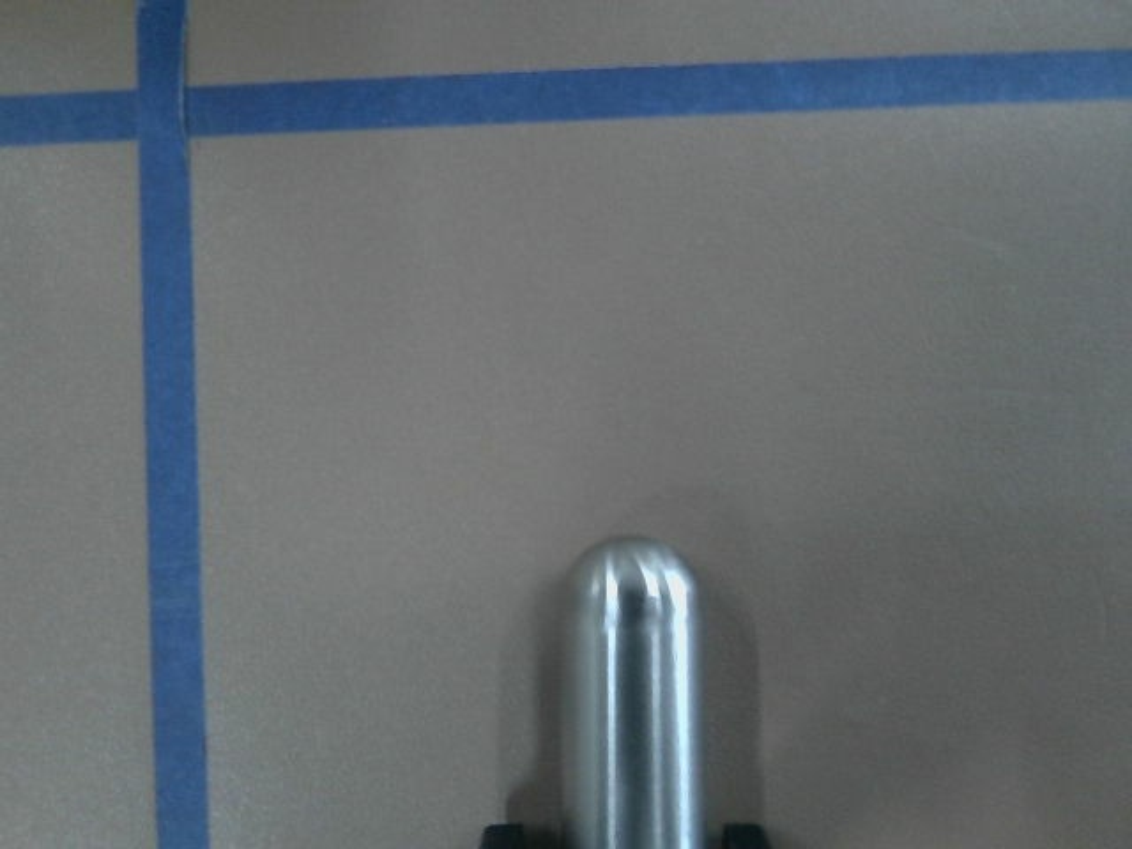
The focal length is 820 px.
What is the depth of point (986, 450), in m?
0.153
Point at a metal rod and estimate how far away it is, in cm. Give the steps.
Location: (630, 782)
Opposite edges: (565, 693), (697, 693)
Size in pixels = 697 − 565 = 132 px
True size ≈ 2.3 cm
Distance = focal length × true size ÷ size in pixels = 820 × 2.3 ÷ 132 = 14.3 cm
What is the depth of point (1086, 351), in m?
0.153
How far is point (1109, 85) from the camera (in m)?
0.153
